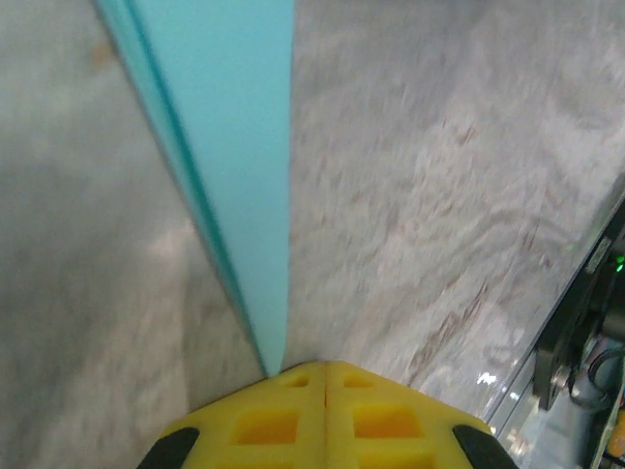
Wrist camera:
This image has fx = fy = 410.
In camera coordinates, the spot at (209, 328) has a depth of 6.9 centimeters.
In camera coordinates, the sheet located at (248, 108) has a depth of 6.4 centimeters.
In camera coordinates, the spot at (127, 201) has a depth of 5.5 centimeters.
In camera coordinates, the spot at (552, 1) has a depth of 13.5 centimeters.
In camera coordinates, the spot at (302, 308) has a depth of 8.5 centimeters.
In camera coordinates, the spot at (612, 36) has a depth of 19.5 centimeters.
